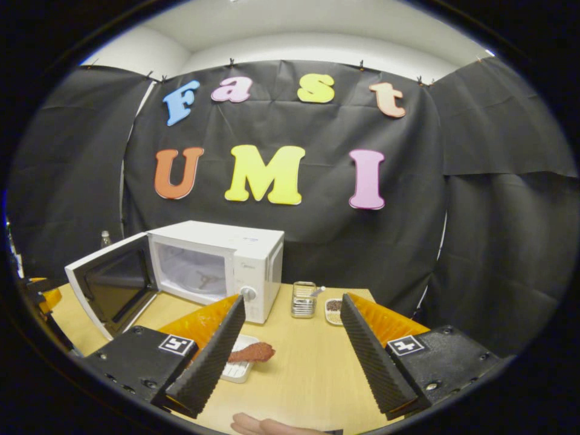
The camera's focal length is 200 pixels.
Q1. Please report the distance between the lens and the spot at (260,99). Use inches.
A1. That's 33.0 inches.

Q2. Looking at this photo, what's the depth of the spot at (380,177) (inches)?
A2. About 31.3 inches.

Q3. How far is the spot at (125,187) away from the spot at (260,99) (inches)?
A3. That's roughly 37.1 inches.

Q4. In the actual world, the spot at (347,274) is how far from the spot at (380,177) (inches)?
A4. Around 21.0 inches.

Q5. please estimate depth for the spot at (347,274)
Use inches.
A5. I'd say 33.3 inches.

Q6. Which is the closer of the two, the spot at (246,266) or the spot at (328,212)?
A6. The closer one is the spot at (246,266).

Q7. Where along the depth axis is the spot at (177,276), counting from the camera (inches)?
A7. It's roughly 24.5 inches from the lens.

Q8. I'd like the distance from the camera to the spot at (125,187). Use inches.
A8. About 32.0 inches from the camera.

